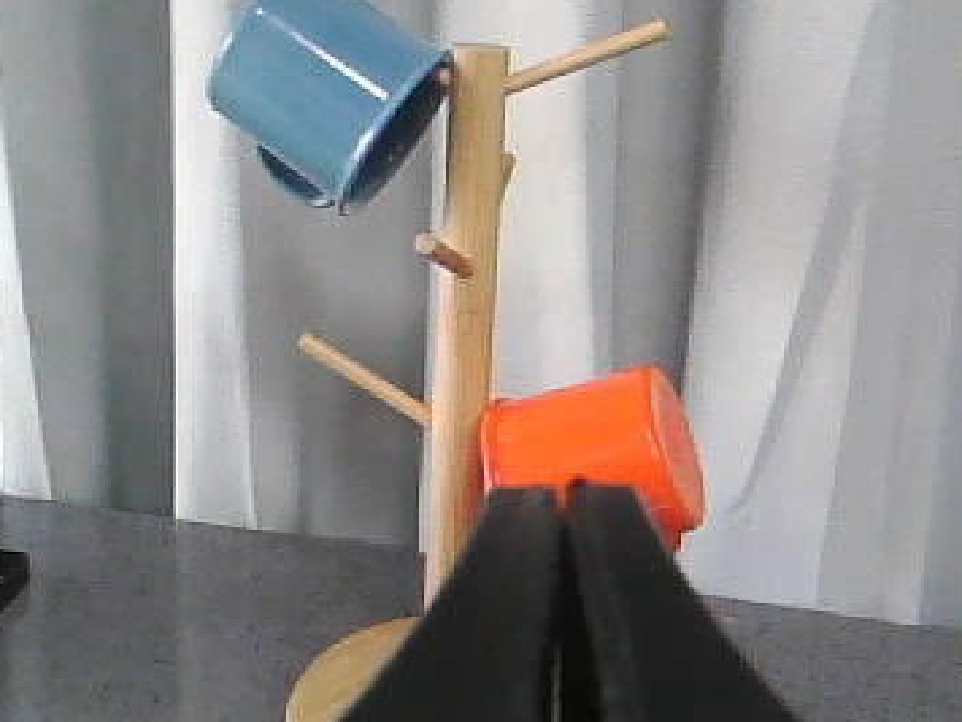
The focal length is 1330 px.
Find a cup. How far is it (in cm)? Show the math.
Location: (322, 77)
Edge pixels: (233, 32), (408, 149)
Apparent size = √((408 − 233)² + (149 − 32)²) = 211 px
True size ≈ 7.7 cm
Distance from the camera = focal length × true size / apparent size = 1330 × 7.7 / 211 = 48.5 cm
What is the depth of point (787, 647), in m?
0.643
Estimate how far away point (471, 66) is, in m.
0.483
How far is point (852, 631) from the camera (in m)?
0.659
